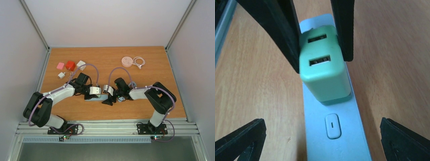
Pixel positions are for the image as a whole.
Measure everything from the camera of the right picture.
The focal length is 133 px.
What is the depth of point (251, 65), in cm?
18.4
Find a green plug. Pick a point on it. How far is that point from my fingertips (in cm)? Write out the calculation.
Where the fingertips would meet: at (322, 126), depth ≈ 9.5 cm
Green plug: at (324, 77), depth ≈ 7.0 cm
Ahead = object depth - fingertip depth = 7.0 - 9.5 = -2.5 cm
Right of the fingertips ≈ 0.1 cm
Down from the fingertips ≈ -3.5 cm
Straight-line distance = √(ahead² + right² + down²) = √((-2.5)² + 0.1² + (-3.5)²) = 4.3 cm
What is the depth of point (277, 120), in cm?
13.9
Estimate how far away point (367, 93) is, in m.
0.136
